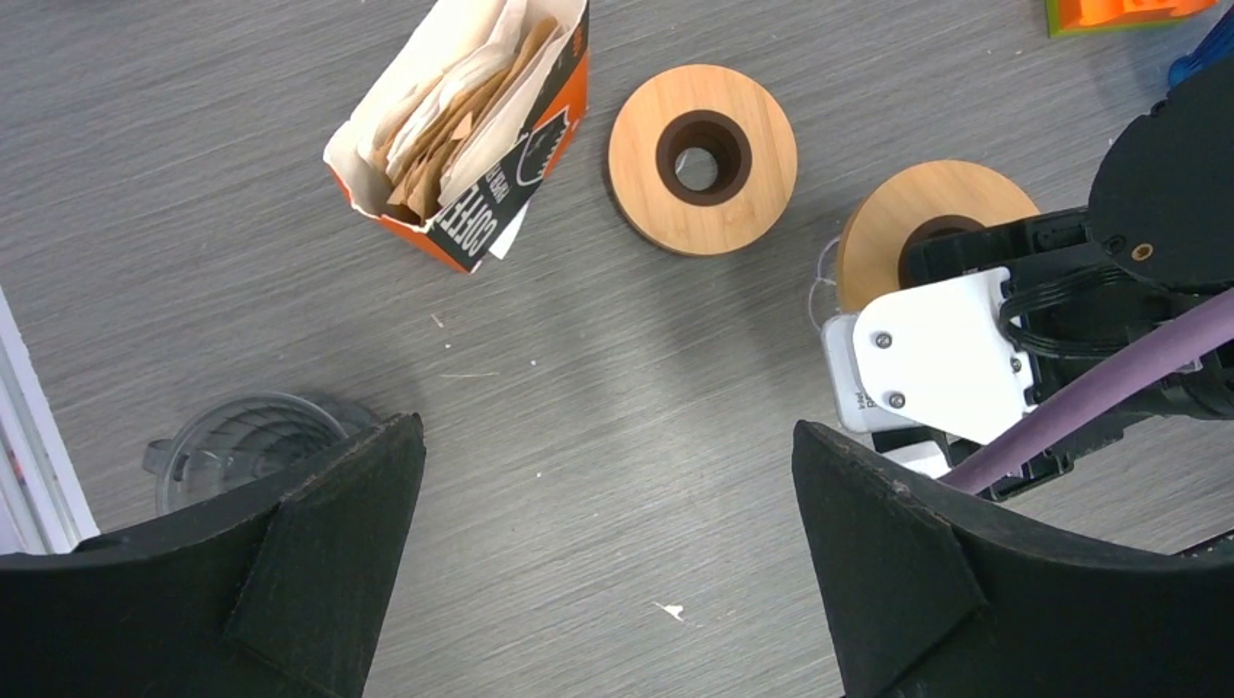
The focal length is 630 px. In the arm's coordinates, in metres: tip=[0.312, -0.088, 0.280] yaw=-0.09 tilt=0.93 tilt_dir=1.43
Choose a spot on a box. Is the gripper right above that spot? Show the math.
Box: at (507, 182)
Going straight down, the gripper lands at: (585, 401)
Error right in the image ≈ -0.045 m
Error up in the image ≈ 0.121 m
Image right, in the arm's axes = (cos(yaw), sin(yaw)) = (cos(-0.09), sin(-0.09)) = (0.996, -0.090)
Image up, in the arm's axes = (-sin(yaw), cos(yaw)) = (0.090, 0.996)
Move = error right × image right + error up × image up = -0.045 × (0.996, -0.090) + 0.121 × (0.090, 0.996) = (-0.034, 0.125) m
Target = tip + move = (0.312, -0.088) + (-0.034, 0.125) = (0.278, 0.037) m
Distance to move = √((-0.034)² + 0.125²) = 0.130 m
Lined up (within 0.02 m)? 0.130 ≥ 0.02, so no
